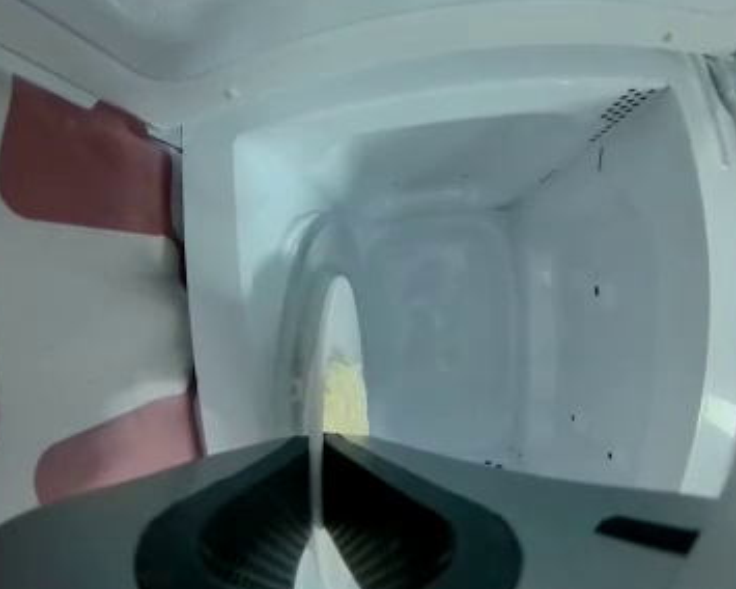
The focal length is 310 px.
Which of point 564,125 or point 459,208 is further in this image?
point 459,208

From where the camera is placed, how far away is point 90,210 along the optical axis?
0.08 meters

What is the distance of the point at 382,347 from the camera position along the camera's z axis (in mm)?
366

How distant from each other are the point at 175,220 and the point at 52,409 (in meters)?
0.10

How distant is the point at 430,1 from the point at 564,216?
202 mm

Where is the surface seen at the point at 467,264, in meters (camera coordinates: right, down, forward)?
(0.110, -0.032, 0.346)

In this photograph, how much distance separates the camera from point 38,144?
60mm

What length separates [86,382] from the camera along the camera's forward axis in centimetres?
8.2

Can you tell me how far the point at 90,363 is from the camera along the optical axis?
8.4 centimetres

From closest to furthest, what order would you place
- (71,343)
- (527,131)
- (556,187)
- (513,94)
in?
(71,343)
(513,94)
(527,131)
(556,187)

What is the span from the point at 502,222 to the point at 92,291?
35.5 cm

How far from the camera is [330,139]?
13.2cm

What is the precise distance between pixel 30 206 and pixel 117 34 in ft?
0.20

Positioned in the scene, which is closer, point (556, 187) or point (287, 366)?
point (287, 366)

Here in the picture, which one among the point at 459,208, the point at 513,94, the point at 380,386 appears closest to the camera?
the point at 513,94

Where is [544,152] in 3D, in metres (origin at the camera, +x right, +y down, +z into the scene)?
(0.112, -0.086, 0.178)

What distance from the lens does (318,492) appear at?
0.10m

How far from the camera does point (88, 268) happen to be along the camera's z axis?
8.4cm

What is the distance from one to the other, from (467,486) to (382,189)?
25.9cm

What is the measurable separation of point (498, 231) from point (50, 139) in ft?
1.20

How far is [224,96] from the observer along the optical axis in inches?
3.61

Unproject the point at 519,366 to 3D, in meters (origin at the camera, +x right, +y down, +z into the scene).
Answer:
(0.165, 0.077, 0.333)

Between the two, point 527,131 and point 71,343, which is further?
point 527,131
